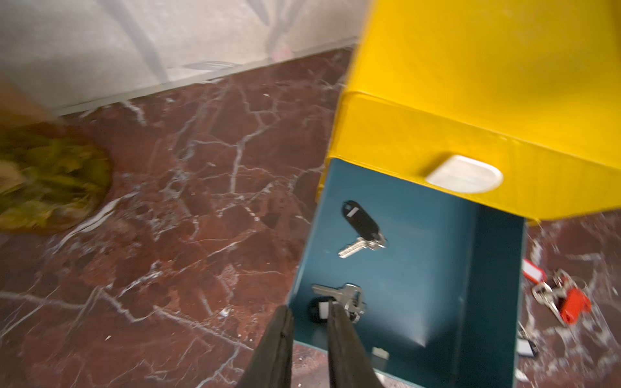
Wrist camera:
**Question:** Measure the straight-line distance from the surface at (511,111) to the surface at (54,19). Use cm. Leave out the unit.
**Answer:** 50.6

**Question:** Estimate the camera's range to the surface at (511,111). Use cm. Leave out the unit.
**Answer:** 12.5

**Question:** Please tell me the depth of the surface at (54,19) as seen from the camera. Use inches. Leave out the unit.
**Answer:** 11.2

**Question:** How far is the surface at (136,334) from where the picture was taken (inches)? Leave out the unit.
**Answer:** 10.7

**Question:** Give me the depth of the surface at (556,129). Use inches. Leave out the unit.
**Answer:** 4.8

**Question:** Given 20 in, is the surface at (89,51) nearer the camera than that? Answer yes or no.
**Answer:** yes

